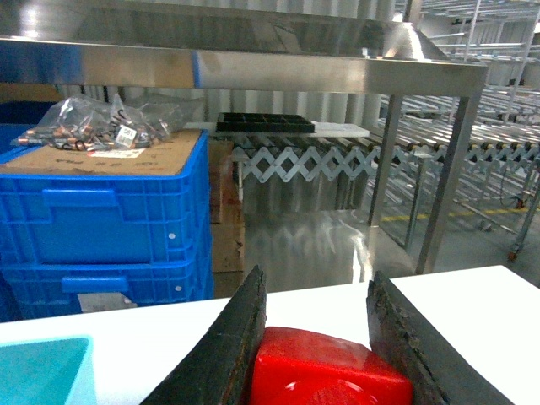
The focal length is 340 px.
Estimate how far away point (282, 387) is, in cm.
7.0
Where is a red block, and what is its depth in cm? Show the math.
Position in the image: (326, 372)
Edges: (255, 365), (391, 365)
Size in pixels = 391 - 255 = 136 px
Actual size ~ 3.0 cm
Depth = focal length * actual size / size in pixels = 340 * 3.0 / 136 = 7.5 cm
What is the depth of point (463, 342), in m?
0.524
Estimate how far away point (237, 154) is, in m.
1.345
